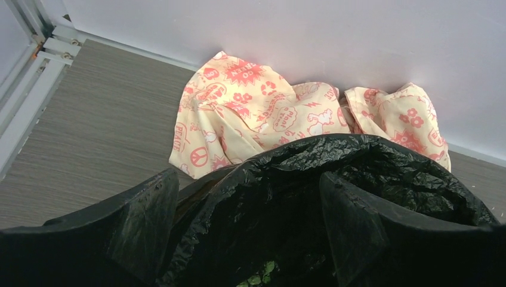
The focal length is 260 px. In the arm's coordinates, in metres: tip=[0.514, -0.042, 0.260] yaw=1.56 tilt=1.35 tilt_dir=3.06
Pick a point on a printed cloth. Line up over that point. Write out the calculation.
Printed cloth: pixel (246, 113)
Spot straight below the gripper: (248, 176)
Offset right in the picture ≈ 0.051 m
Offset up in the picture ≈ 0.177 m
Picture right, in the arm's axes = (cos(yaw), sin(yaw)) = (cos(1.56), sin(1.56)) = (0.011, 1.000)
Picture up, in the arm's axes = (-sin(yaw), cos(yaw)) = (-1.000, 0.011)
Move = offset right · picture right + offset up · picture up = 0.051 · (0.011, 1.000) + 0.177 · (-1.000, 0.011) = (-0.176, 0.053) m
Target = tip + move = (0.514, -0.042) + (-0.176, 0.053) = (0.338, 0.011) m
Distance to move = √((-0.176)² + 0.053²) = 0.184 m
Lined up to begin with (within 0.02 m)? 0.184 ≥ 0.02, so no
